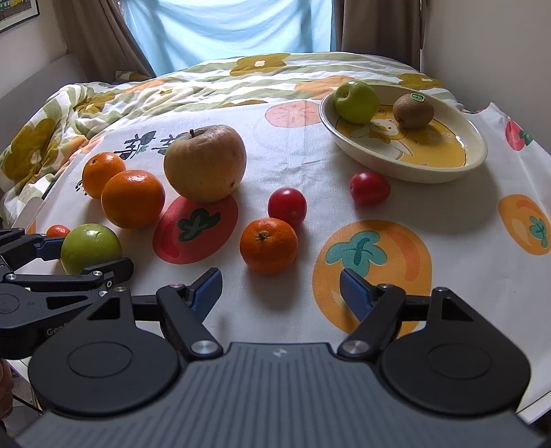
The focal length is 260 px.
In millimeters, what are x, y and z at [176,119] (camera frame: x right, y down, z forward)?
(-163, -150, 367)

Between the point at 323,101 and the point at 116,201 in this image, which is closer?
the point at 116,201

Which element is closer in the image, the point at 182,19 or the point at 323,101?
the point at 323,101

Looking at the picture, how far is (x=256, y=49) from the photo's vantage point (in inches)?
53.20

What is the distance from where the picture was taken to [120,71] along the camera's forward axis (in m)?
1.316

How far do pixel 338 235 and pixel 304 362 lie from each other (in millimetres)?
148

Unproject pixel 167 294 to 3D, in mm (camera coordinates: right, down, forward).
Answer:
(-41, 30, 84)

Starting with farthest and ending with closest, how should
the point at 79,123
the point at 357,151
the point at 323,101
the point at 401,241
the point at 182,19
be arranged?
1. the point at 182,19
2. the point at 79,123
3. the point at 323,101
4. the point at 357,151
5. the point at 401,241

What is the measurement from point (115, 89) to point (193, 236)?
4.503 ft

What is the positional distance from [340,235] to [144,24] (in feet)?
5.917

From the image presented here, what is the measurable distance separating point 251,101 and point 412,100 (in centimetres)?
61.7

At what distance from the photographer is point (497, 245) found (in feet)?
0.543

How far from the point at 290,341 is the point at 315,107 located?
30.7 centimetres

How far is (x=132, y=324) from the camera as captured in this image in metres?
0.061

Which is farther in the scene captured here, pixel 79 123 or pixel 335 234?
pixel 79 123

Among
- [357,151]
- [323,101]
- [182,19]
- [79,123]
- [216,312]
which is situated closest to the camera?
[216,312]

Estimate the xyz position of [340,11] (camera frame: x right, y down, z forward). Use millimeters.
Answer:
(345, -1132, 1077)

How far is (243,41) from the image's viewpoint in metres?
1.307

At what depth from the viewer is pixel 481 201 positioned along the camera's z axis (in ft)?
0.653

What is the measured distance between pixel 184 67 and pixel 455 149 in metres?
1.680

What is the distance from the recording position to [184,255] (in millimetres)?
193

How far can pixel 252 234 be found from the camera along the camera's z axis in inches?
6.51

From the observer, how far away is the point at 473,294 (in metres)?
0.143
